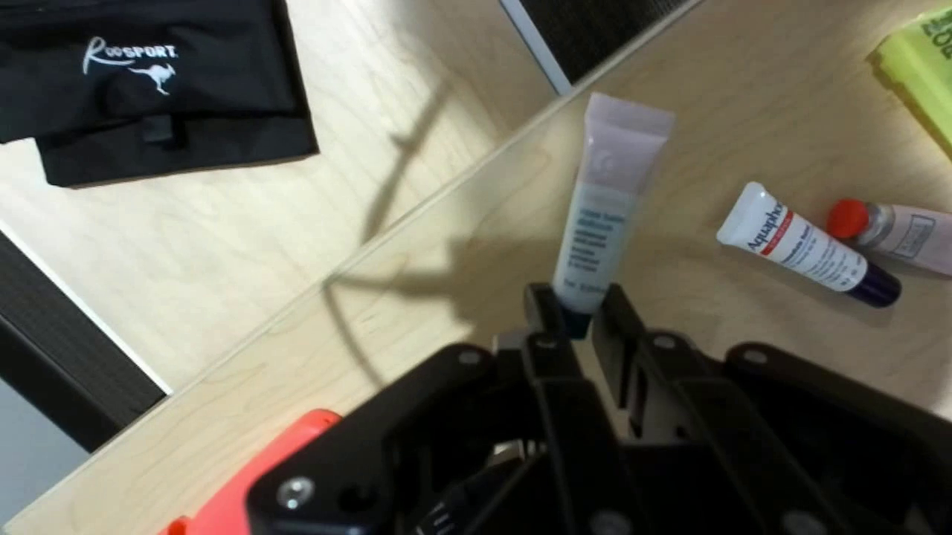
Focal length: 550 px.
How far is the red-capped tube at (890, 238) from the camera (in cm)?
23.4
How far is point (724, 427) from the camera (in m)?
0.091
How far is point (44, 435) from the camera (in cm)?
108.5
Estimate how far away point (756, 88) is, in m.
0.230
